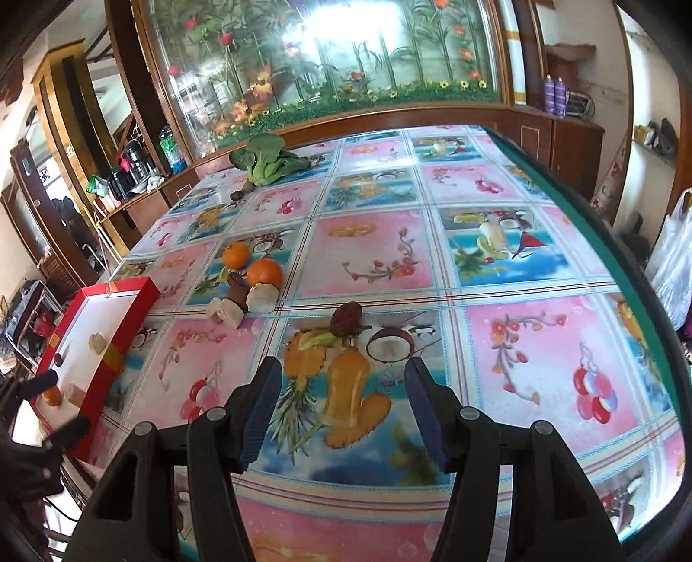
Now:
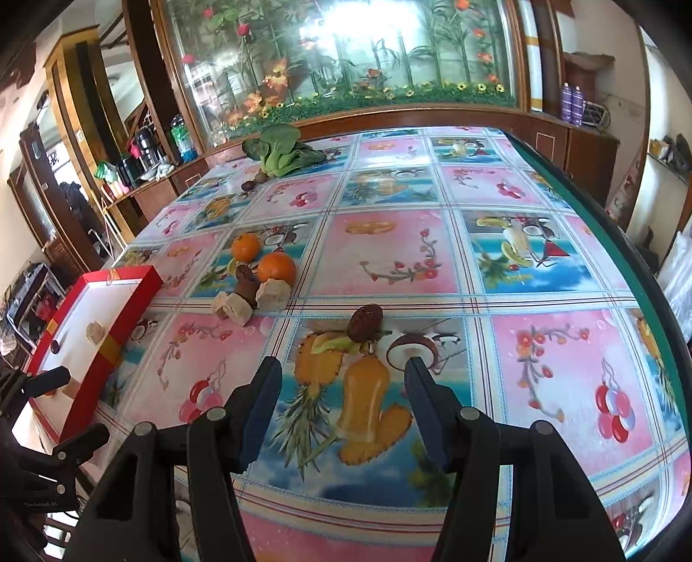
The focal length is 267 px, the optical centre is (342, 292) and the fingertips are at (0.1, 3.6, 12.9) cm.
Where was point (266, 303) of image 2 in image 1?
[256, 306]
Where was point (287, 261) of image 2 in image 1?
[274, 267]
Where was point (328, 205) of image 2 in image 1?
[312, 211]
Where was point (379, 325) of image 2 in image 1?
[359, 321]
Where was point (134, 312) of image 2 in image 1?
[134, 322]
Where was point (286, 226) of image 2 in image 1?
[274, 233]
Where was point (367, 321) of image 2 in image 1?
[348, 318]
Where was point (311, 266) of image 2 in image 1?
[297, 270]
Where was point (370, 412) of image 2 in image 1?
[352, 400]
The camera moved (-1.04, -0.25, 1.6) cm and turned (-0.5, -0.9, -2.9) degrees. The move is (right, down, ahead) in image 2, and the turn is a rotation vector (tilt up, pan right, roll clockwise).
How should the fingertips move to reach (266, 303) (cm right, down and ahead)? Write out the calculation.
In image 1: (256, 306)
Lens distortion: small
With the camera's turn undone = (256, 306) rotated by (0.5, 0.9, 2.9) degrees = (260, 299)
Disparity in x = 260 - 266 = -6 px, too small to triangulate
Estimated depth: about 20.2 cm
Right of the camera: about -5.9 cm
Down from the camera: about 0.9 cm
Offset = (right, down, depth) - fingertips = (-5.9, 0.9, 20.2) - (0.1, 3.6, 12.9) = (-6.0, -2.7, 7.3) cm
Is that point where the fingertips would close? no
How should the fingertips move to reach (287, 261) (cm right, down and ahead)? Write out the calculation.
In image 1: (274, 267)
Lens distortion: small
With the camera's turn undone = (274, 267) rotated by (0.5, 0.9, 2.9) degrees = (280, 261)
Disparity in x = 280 - 287 = -7 px, too small to triangulate
Estimated depth: about 21.4 cm
Right of the camera = (x - centre x) * depth / focal length = (287 - 342) * 21.4 / 267 = -4.4 cm
Down from the camera = (y - centre y) * depth / focal length = (261 - 292) * 21.4 / 267 = -2.5 cm
Offset = (right, down, depth) - fingertips = (-4.4, -2.5, 21.4) - (0.1, 3.6, 12.9) = (-4.5, -6.1, 8.5) cm
Is that point where the fingertips would close? no
